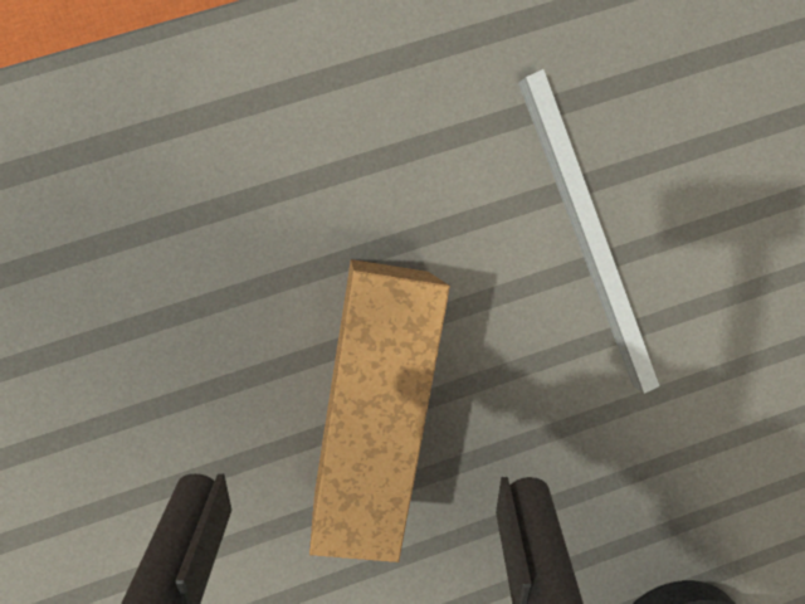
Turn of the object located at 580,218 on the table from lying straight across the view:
66°
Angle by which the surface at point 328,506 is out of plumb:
90°
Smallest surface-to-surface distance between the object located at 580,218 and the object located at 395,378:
3.1in
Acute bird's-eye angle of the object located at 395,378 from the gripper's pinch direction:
81°
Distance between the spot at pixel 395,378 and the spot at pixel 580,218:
4.9in
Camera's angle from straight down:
12°
